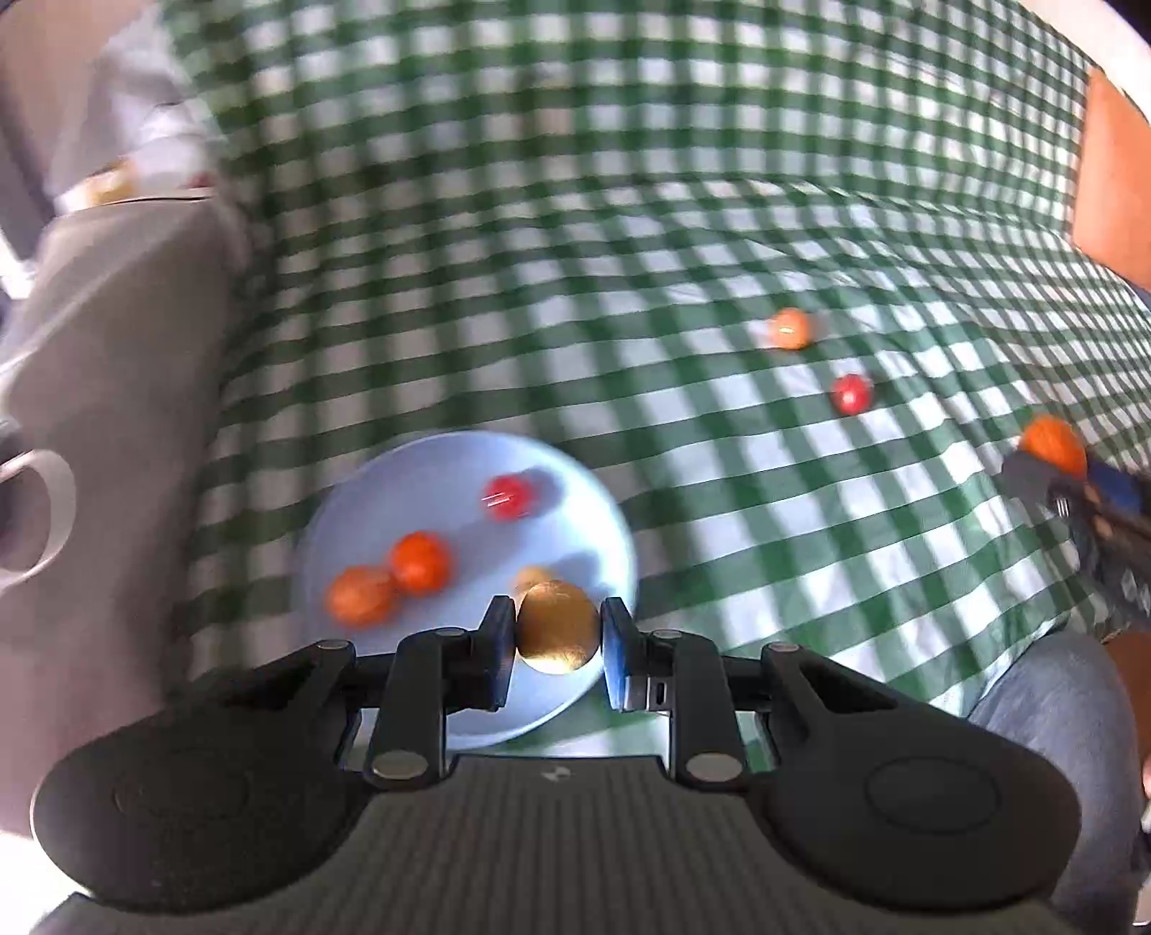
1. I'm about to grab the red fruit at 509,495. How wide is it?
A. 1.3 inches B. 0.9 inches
A.
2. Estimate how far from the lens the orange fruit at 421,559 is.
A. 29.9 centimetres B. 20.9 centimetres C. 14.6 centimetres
A.
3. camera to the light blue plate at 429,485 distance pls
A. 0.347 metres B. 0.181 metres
A.
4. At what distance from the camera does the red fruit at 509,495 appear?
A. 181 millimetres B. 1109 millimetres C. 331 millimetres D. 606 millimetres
C.
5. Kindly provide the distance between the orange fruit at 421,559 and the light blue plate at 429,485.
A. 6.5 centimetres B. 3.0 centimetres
A.
